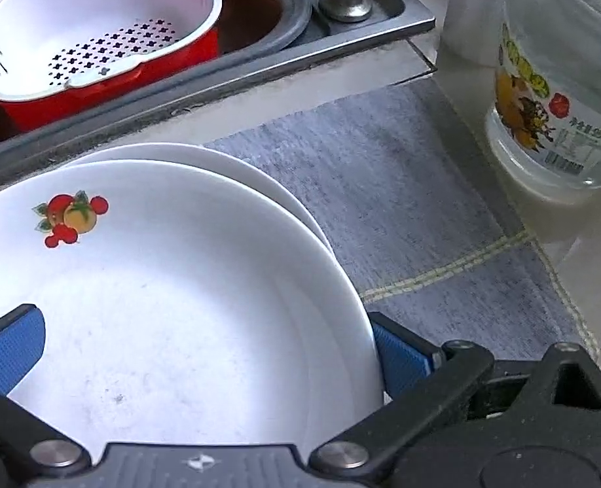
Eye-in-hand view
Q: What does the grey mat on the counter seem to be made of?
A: It seems to be made of fabric.
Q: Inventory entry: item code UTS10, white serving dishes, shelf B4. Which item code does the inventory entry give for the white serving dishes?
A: UTS10
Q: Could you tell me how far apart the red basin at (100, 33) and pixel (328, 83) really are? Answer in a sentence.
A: The vector from the red basin at (100, 33) to pixel (328, 83) has a length of 274 millimeters.
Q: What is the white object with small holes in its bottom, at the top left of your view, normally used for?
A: It is normally used for draining water from washed food.
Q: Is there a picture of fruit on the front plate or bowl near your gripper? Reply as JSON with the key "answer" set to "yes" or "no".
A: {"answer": "yes"}
